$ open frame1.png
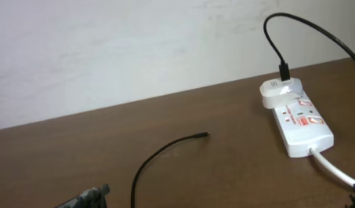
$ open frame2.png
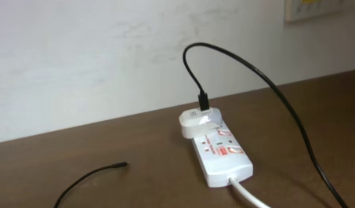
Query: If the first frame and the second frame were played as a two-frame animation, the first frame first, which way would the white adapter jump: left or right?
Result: left
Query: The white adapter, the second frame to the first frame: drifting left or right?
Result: right
